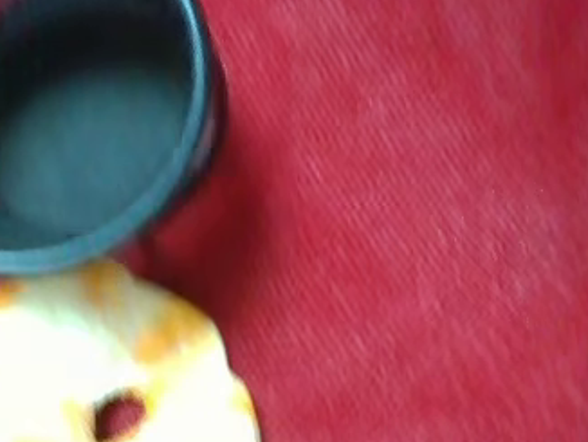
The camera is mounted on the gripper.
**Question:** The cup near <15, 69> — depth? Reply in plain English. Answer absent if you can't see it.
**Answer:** The cup near <15, 69> has a depth from the camera of 308 mm.

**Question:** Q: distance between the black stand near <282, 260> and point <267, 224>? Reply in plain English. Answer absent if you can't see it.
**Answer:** absent

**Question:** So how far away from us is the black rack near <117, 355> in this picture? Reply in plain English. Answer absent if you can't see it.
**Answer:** absent

